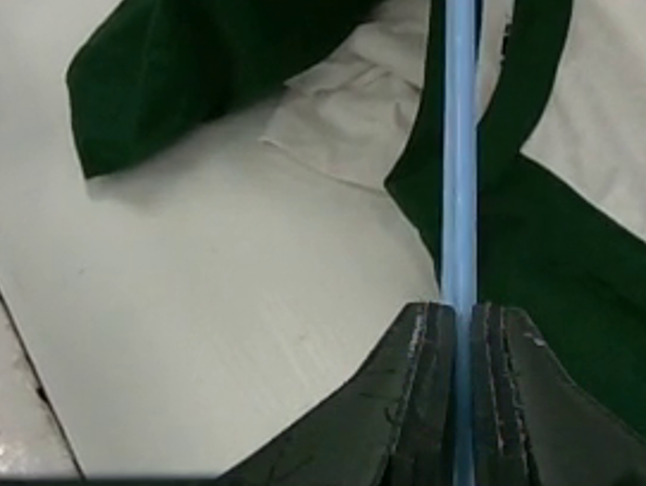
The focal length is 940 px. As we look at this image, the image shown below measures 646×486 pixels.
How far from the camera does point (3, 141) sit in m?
0.585

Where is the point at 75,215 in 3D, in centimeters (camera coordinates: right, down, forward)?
(-13.6, -1.6, 54.9)

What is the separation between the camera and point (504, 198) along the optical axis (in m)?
0.425

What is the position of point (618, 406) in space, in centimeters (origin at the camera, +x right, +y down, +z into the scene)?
(12.6, 7.0, 39.0)

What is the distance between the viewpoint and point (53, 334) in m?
0.517

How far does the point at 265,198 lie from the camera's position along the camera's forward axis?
52.4 centimetres

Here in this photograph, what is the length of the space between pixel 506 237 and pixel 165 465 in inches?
7.67

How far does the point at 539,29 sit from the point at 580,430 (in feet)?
1.097

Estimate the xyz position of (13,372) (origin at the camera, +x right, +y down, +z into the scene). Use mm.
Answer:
(-156, 66, 511)

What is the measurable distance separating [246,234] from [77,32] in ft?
0.647

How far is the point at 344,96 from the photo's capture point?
52.7 centimetres

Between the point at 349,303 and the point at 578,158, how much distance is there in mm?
142

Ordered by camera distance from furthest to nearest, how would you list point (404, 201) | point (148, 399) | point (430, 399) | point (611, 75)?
point (148, 399), point (404, 201), point (611, 75), point (430, 399)

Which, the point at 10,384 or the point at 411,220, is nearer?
the point at 411,220

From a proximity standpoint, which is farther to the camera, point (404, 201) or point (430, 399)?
point (404, 201)

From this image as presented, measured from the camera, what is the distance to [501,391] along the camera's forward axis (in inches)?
4.05

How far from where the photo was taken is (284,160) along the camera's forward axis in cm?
53.2

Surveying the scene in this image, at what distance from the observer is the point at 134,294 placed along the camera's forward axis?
516 mm

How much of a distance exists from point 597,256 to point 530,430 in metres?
0.337

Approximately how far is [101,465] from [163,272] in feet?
0.336

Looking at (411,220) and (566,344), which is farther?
(411,220)

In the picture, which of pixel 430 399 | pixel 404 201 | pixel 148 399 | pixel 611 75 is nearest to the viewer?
pixel 430 399

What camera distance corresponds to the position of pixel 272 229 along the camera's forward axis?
51.4 cm
